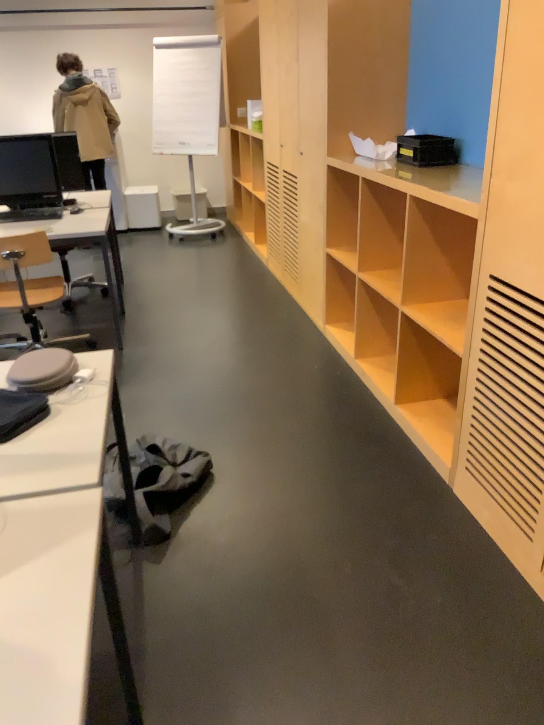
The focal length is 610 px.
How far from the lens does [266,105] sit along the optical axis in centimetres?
439

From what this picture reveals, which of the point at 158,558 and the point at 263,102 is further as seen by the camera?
the point at 263,102

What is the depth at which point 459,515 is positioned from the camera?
2201mm

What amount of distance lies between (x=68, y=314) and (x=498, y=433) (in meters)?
3.00

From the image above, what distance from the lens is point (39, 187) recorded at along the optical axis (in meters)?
3.86

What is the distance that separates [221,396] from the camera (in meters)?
3.08

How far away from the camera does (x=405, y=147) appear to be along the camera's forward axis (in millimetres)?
2902

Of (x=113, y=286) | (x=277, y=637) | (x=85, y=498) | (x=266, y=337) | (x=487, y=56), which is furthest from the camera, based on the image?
(x=266, y=337)

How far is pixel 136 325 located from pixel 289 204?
4.51 feet

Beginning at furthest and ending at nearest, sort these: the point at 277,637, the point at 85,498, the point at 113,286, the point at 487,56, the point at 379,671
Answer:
the point at 113,286, the point at 487,56, the point at 277,637, the point at 379,671, the point at 85,498

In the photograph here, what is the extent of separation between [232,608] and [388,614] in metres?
0.47

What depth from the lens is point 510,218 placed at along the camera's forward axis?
180 centimetres

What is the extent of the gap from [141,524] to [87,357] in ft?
2.26

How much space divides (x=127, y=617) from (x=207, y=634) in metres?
0.25

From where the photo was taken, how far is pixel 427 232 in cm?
261

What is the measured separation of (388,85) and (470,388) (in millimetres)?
1965

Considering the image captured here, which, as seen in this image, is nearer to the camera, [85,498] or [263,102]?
[85,498]

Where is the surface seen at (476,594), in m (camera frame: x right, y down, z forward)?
(0.63, 0.74, 1.86)

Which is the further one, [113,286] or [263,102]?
[263,102]

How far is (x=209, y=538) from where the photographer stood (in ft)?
7.00

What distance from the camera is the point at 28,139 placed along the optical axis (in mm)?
3773

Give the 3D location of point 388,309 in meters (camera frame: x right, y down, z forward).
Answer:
(0.58, -0.23, 3.00)

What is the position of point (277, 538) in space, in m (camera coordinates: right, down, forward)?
(0.02, 0.64, 2.12)
